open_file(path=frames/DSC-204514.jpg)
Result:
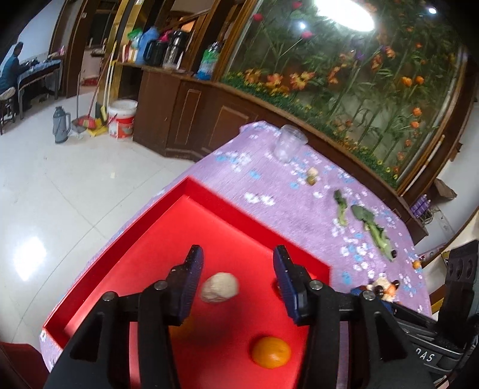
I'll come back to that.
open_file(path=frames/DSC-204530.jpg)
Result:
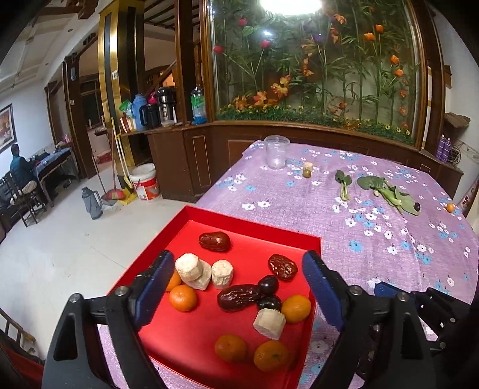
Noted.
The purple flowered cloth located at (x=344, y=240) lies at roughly 0.286 metres from the camera.
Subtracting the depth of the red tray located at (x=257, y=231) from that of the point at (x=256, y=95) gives 0.953 metres.
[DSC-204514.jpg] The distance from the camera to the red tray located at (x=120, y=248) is 0.141 metres.
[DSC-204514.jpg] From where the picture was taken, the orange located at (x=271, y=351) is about 0.122 metres away.
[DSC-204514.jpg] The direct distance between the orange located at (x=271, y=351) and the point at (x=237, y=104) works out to 1.383 metres.
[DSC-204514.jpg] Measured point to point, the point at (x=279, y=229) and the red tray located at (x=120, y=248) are 0.230 metres apart.
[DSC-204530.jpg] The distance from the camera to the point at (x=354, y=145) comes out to 1.139 metres.
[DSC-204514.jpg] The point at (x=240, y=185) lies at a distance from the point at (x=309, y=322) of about 0.281 metres.
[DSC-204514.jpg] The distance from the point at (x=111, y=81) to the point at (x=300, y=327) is 2.155 metres.
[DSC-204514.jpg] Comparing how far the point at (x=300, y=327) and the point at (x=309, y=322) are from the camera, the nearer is the point at (x=309, y=322).
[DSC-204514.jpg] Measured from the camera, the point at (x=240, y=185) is 0.331 metres away.
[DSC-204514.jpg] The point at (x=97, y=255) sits 0.154 metres from the camera.
